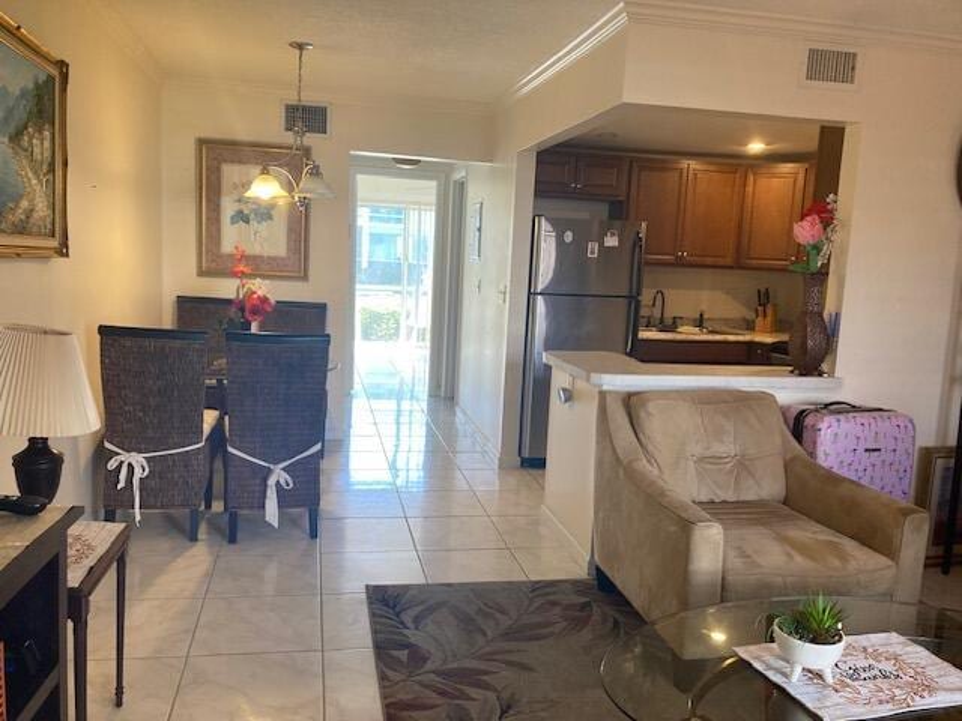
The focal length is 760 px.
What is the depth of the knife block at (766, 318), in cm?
622.3
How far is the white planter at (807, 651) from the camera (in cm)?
171.0
